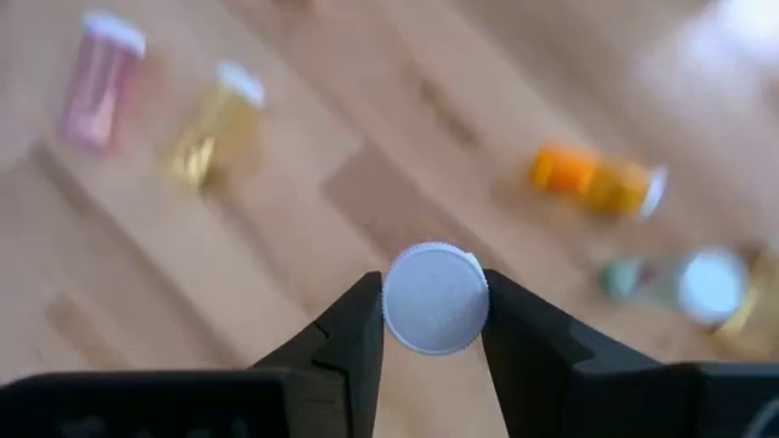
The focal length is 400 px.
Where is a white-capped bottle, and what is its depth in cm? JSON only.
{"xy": [435, 299], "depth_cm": 9.3}
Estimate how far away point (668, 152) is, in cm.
23.3
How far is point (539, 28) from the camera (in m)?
0.233
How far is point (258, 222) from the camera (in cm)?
21.2
